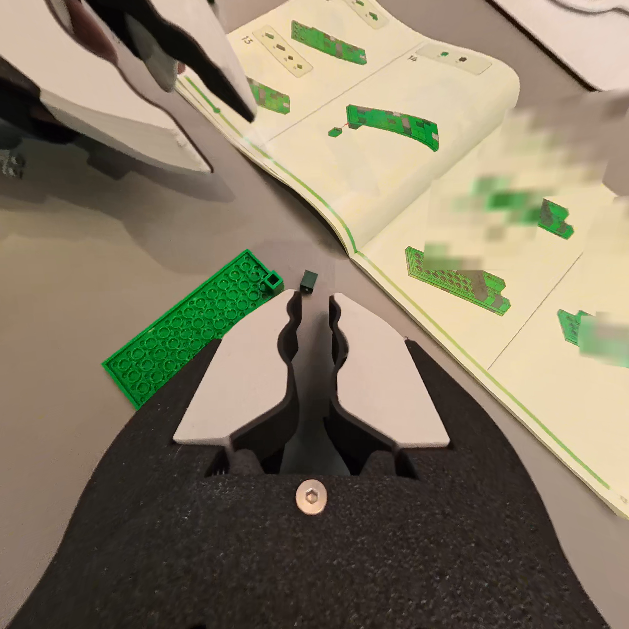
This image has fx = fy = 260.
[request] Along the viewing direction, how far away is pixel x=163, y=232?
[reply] Depth: 16 centimeters.
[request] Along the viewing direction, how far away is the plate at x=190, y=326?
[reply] Depth: 15 centimeters.
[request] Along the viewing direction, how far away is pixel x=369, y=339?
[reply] Depth: 9 centimeters.
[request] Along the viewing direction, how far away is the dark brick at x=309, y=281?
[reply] Depth: 15 centimeters.
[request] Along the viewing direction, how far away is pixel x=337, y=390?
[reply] Depth: 8 centimeters.
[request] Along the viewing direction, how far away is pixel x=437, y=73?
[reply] Depth: 19 centimeters.
